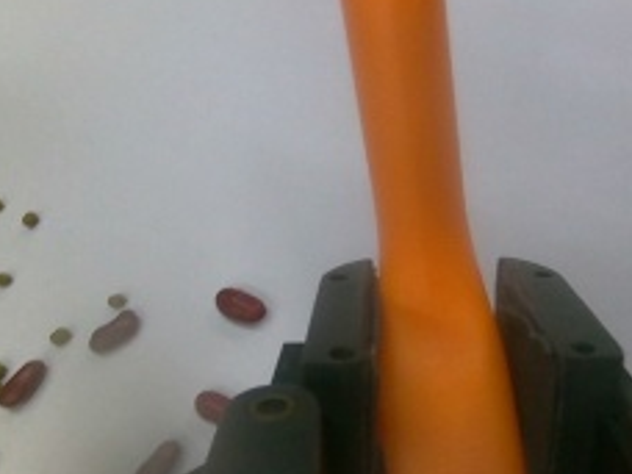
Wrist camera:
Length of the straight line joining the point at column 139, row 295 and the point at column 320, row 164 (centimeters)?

6.9 centimeters

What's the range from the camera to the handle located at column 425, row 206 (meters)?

0.092 meters

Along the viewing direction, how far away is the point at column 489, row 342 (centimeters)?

8.6 centimeters

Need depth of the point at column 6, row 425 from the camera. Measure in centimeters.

18.3 centimeters

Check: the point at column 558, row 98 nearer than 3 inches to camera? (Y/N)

N

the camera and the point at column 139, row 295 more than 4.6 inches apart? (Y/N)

Y

